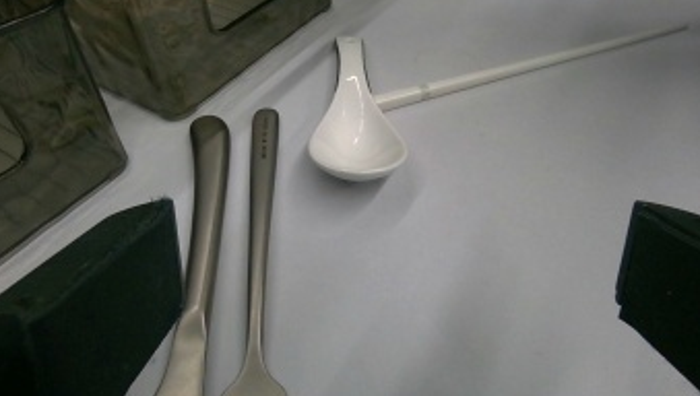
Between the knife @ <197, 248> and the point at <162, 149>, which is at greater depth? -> The more distant is the point at <162, 149>.
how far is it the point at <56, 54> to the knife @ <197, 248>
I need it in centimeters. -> About 8.5 centimetres.
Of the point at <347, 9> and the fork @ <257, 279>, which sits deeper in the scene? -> The point at <347, 9>, I'd say.
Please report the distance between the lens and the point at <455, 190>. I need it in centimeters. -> The point at <455, 190> sits about 20.2 centimetres away.
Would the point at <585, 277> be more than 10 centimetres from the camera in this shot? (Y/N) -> Y
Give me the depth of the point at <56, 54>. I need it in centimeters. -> 15.7 centimetres from the camera.
